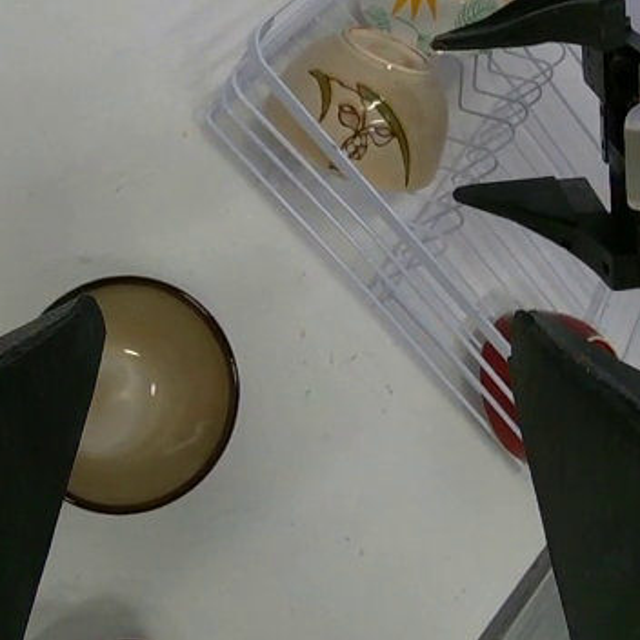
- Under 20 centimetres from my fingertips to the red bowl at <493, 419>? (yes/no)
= No.
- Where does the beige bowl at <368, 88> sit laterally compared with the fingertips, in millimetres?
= right: 23
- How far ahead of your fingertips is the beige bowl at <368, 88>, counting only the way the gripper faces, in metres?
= 0.234
